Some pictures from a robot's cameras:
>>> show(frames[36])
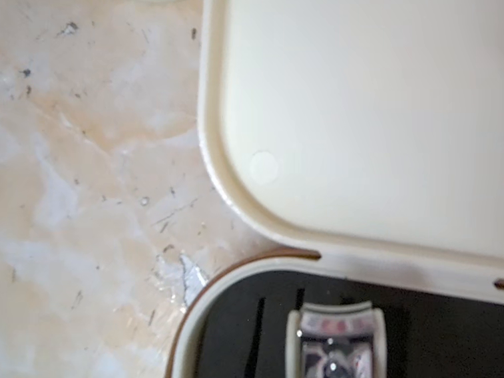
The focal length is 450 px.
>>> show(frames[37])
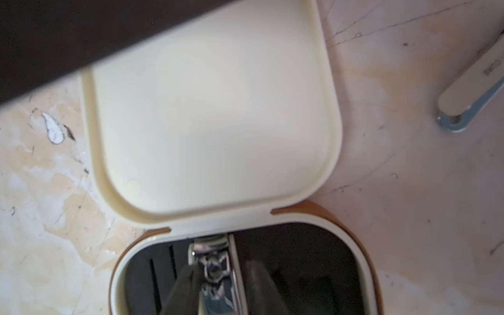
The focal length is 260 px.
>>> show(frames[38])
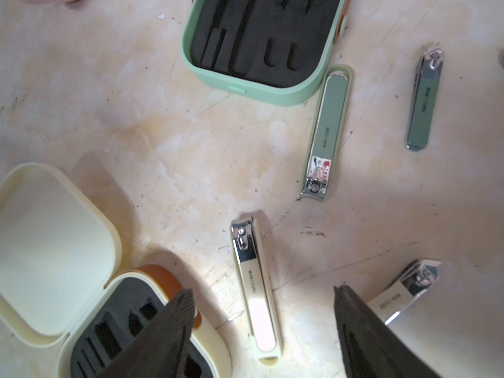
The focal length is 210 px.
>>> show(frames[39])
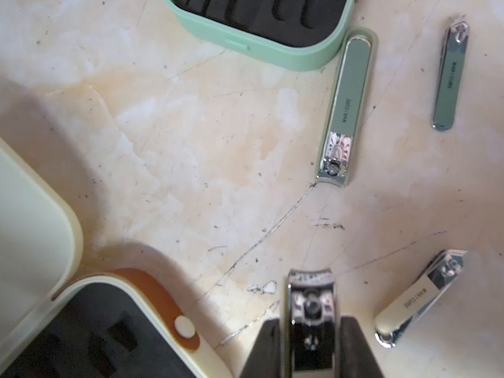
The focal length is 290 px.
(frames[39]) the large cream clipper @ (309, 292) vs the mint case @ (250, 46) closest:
large cream clipper
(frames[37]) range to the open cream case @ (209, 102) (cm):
11
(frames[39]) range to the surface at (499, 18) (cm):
14
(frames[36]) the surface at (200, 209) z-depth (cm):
14
